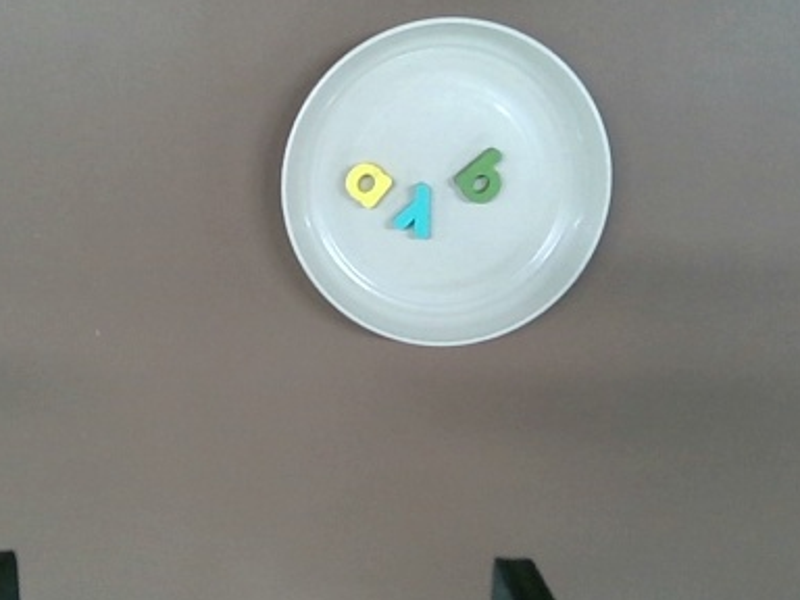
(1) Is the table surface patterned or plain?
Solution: Plain, with no clear pattern
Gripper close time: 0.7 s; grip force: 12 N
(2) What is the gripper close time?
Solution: The gripper close time is 0.7 s.
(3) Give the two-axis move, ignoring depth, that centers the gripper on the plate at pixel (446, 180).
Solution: I'd say 10cm right and 8cm up.
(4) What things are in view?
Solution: A pale round plate, yellow, blue and green letter-shaped pieces, and two dark gripper tips are in view.
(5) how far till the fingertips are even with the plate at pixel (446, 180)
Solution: Something like 35cm.
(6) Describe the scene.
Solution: A round, pale plate rests on a plain brownish surface. Three small, colourful letter-shaped pieces lie on it, and dark gripper tips show at the bottom edge of the photo.
